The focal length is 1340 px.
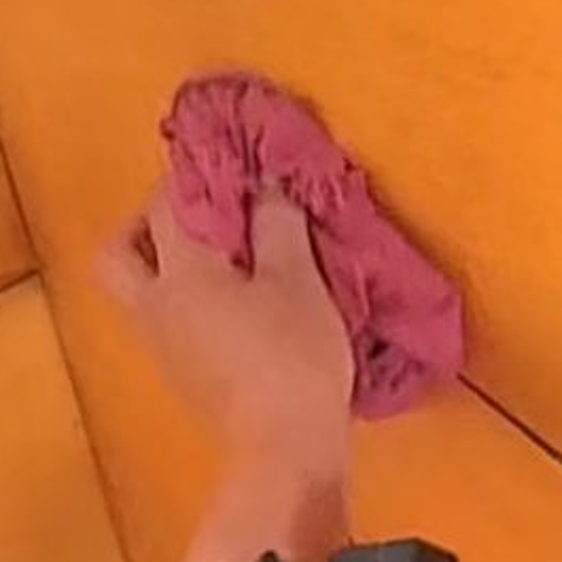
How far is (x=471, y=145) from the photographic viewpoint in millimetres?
443

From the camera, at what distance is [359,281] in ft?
1.554

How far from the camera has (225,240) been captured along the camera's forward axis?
491 mm

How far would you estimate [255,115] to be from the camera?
507 mm

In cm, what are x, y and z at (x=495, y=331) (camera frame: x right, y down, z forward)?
(7.7, 1.8, 48.0)

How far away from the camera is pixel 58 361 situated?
2.690ft

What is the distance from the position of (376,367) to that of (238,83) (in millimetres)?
123

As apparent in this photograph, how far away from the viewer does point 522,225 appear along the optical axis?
444mm

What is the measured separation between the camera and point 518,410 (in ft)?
1.612

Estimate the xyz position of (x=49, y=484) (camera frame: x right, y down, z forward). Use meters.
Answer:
(-0.144, 0.127, 0.852)

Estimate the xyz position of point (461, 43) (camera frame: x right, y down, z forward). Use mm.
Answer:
(58, -76, 424)

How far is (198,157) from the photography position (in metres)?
0.502

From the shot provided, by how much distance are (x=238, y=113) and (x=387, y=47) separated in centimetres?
7.8

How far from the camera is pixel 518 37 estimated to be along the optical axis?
406 millimetres

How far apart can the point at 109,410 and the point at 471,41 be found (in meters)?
0.488
